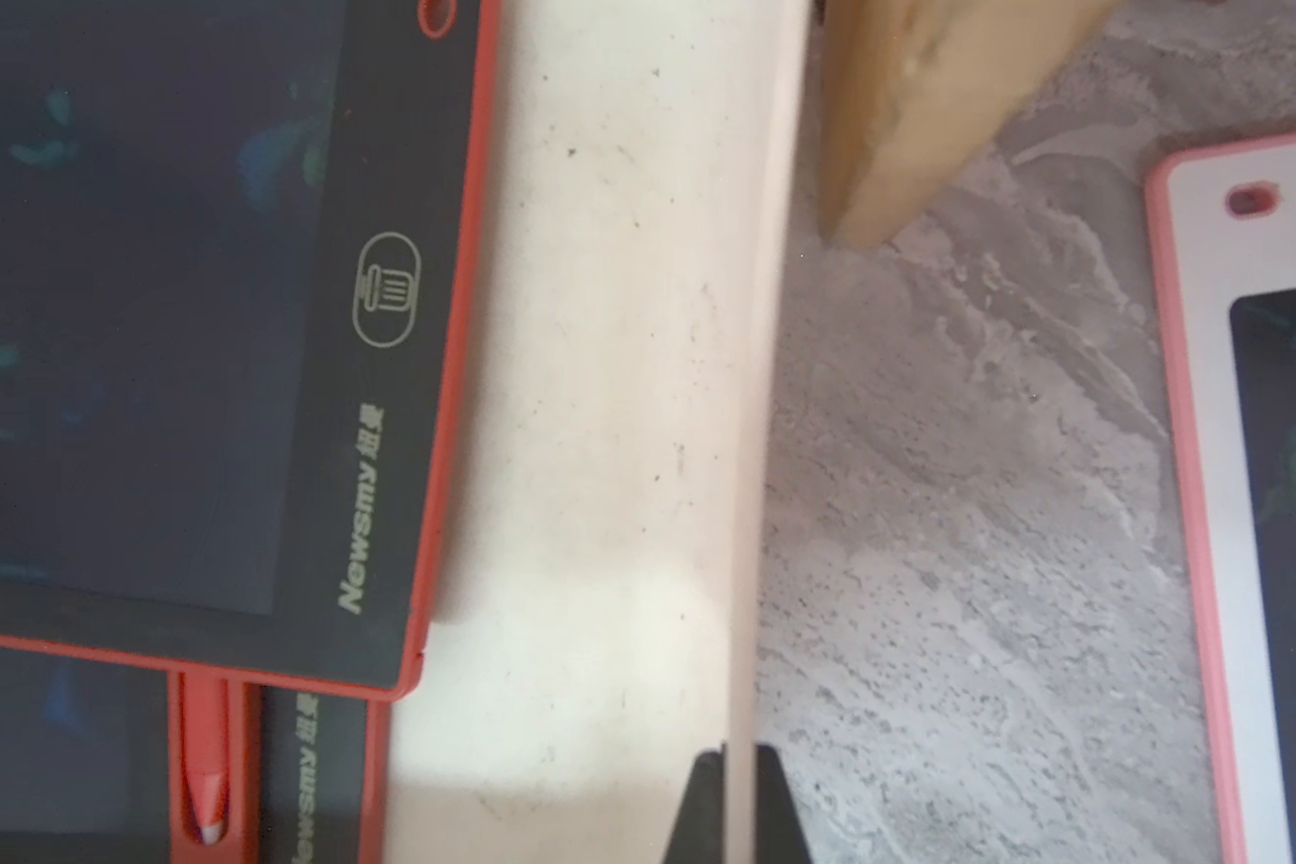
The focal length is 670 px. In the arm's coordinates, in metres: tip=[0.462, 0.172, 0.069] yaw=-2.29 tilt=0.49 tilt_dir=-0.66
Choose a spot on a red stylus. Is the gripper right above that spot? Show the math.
Red stylus: at (204, 764)
Where the gripper would land: (738, 663)
Error right in the image ≈ -0.105 m
Error up in the image ≈ -0.014 m
Image right, in the arm's axes = (cos(yaw), sin(yaw)) = (cos(-2.29), sin(-2.29)) = (-0.659, -0.752)
Image up, in the arm's axes = (-sin(yaw), cos(yaw)) = (0.752, -0.659)
Move = error right × image right + error up × image up = -0.105 × (-0.659, -0.752) + (-0.014) × (0.752, -0.659) = (0.059, 0.088) m
Goal = tip + move = (0.462, 0.172) + (0.059, 0.088) = (0.521, 0.260) m
Distance to move = √(0.059² + 0.088²) = 0.106 m
Lined up (within 0.02 m)? 0.106 ≥ 0.02, so no
